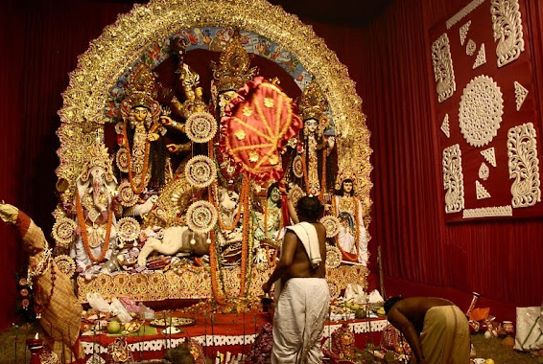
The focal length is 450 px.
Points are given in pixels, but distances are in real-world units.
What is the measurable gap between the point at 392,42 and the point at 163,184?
407 centimetres

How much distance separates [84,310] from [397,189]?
4.51 meters

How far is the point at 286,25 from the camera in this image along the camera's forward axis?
623 centimetres

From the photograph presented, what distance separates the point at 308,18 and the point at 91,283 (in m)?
5.27

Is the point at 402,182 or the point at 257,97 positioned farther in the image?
the point at 402,182

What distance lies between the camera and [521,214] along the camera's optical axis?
14.6 feet

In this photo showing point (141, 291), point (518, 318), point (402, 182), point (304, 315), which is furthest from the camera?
point (402, 182)

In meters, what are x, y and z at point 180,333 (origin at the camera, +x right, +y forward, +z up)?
(-0.81, 4.08, -1.37)

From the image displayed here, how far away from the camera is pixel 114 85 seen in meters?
5.74

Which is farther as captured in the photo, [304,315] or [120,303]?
[120,303]

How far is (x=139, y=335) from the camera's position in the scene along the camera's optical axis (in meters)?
4.03

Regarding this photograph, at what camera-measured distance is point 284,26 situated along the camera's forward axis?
20.4 feet

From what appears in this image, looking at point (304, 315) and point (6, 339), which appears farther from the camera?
point (6, 339)

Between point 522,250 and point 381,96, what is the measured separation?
356cm

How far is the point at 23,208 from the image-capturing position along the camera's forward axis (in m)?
5.88

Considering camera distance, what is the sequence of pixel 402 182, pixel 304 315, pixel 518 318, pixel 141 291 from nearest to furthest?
pixel 304 315 → pixel 518 318 → pixel 141 291 → pixel 402 182

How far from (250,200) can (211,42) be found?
2250 millimetres

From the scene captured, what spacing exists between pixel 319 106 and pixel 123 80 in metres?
2.57

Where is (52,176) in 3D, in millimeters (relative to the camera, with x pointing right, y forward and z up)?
(-2944, 6170, 70)

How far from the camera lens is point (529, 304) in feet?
14.4

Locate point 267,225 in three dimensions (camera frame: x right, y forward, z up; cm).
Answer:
(-6, 592, -57)

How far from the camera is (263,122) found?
5329 mm

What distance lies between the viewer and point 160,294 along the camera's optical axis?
204 inches
